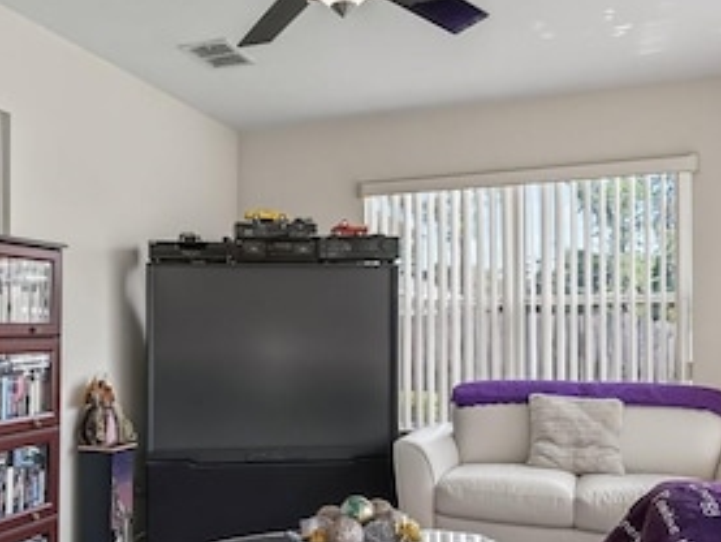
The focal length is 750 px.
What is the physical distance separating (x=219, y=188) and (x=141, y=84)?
104cm

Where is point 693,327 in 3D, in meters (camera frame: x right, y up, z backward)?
(1.83, -0.33, -4.39)

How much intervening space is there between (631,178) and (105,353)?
3117 millimetres

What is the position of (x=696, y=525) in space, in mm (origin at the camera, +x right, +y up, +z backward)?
(1081, -837, -2530)

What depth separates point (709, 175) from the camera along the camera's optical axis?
442cm

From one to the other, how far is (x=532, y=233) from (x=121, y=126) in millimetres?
2478

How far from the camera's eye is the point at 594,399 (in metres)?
4.12

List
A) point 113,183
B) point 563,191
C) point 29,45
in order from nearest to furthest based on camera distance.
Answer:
point 29,45, point 113,183, point 563,191

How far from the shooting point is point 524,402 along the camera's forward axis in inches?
167

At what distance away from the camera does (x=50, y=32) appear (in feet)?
11.3

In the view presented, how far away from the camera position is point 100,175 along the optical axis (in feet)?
12.6

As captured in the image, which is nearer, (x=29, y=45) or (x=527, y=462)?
(x=29, y=45)

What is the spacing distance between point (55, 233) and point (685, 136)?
3.44 metres

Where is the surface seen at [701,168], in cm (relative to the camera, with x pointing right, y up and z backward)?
(186, 55, -442)

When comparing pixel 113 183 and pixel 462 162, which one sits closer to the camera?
pixel 113 183

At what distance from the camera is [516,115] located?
4.76 m

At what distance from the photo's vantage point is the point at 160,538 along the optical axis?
12.4ft

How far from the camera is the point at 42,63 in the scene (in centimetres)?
342

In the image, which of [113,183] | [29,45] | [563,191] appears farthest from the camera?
[563,191]

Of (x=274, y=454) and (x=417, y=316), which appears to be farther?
(x=417, y=316)

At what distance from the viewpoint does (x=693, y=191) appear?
4435 millimetres

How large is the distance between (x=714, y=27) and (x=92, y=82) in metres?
2.97

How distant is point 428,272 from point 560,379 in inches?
40.8
